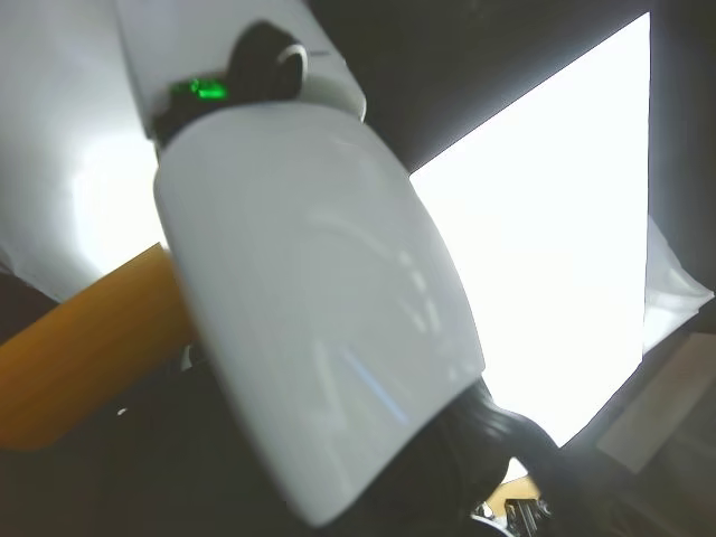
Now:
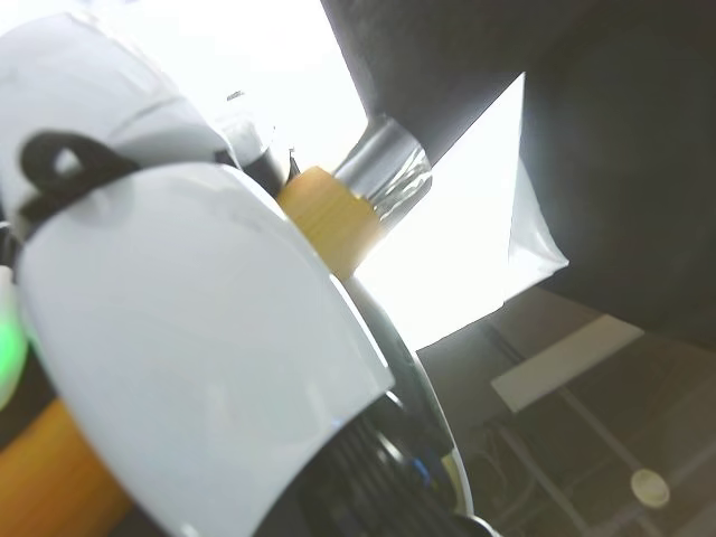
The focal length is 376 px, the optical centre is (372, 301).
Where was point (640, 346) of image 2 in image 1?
out of view
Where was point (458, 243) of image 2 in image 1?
[596, 307]
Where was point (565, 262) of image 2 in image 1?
[709, 294]
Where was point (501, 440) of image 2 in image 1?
[632, 509]
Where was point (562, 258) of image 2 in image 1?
[704, 291]
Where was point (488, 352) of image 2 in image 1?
hidden
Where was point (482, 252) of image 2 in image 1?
[620, 309]
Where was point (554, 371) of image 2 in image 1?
[661, 412]
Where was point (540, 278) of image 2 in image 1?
[684, 319]
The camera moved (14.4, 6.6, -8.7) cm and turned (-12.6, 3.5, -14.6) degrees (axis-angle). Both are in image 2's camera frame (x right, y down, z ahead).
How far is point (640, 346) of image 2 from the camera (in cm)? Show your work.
Match in image 1: out of view, so can't triangulate
Depth ≈ 188.2 cm
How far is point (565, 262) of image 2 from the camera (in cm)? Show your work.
Match in image 1: (709, 294)
Lens distortion: too large to triangulate
Depth ≈ 68.9 cm
